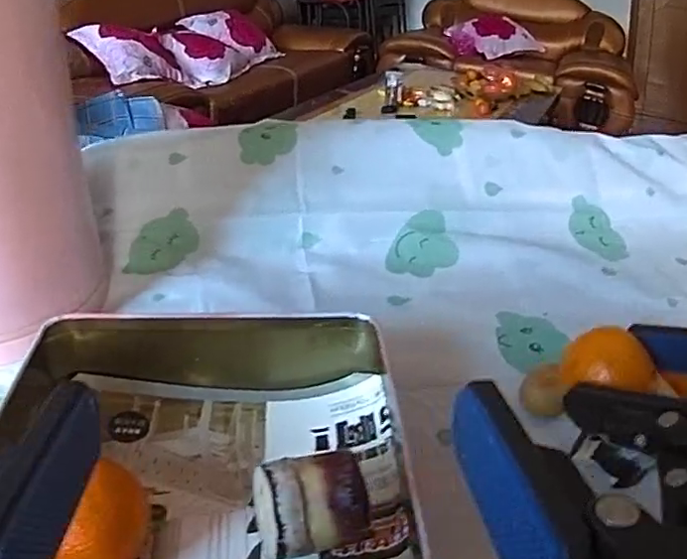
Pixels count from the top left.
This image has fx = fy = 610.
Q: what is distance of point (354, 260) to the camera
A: 39.8 centimetres
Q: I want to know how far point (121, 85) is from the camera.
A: 208.8 centimetres
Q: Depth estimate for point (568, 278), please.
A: 37.7 centimetres
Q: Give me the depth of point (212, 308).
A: 33.6 centimetres
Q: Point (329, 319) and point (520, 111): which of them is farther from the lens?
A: Point (520, 111)
